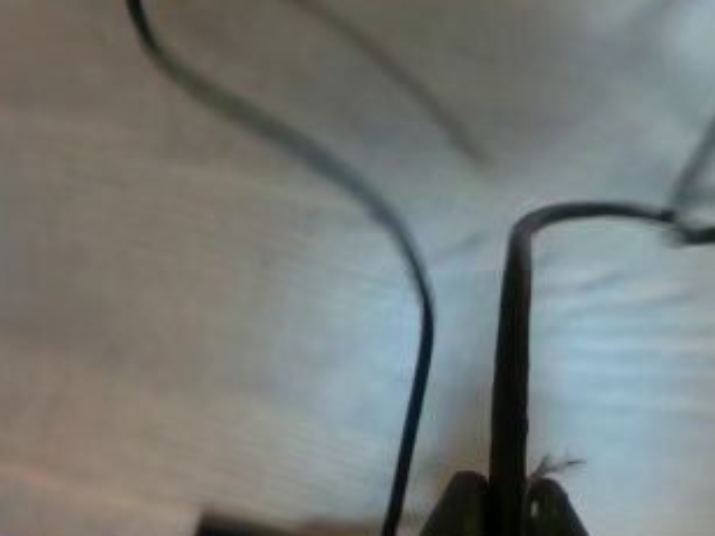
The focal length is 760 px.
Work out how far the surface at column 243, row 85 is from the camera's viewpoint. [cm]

About 30.6 cm

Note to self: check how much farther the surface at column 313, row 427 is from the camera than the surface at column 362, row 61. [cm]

About 9.2 cm

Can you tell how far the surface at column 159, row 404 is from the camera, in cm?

About 39.4 cm

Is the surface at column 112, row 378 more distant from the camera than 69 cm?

No

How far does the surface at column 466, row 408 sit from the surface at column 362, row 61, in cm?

About 16.6 cm

